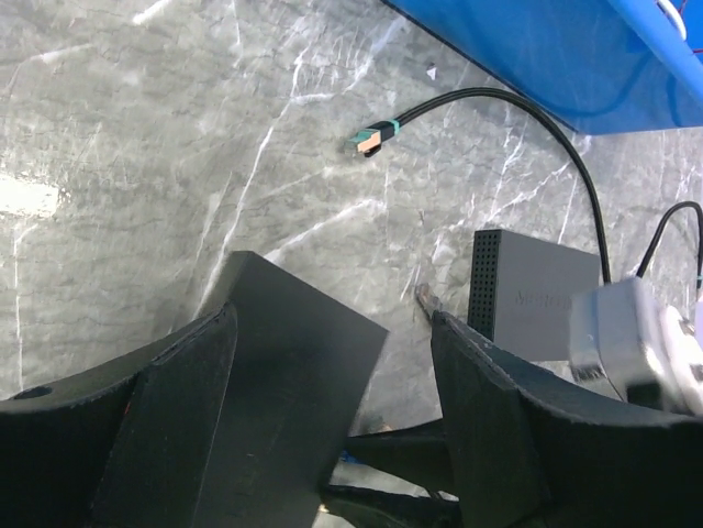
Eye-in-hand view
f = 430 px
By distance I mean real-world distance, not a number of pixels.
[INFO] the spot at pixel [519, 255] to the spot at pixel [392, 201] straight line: 12 centimeters
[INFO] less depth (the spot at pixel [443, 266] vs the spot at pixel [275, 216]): the spot at pixel [275, 216]
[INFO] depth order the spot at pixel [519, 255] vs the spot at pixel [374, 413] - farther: the spot at pixel [519, 255]
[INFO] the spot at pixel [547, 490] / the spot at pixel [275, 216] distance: 20 centimeters
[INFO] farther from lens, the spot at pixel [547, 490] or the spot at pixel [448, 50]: the spot at pixel [448, 50]
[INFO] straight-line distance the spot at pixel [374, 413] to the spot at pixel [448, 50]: 27 centimeters
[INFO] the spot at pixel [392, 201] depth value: 29 centimeters
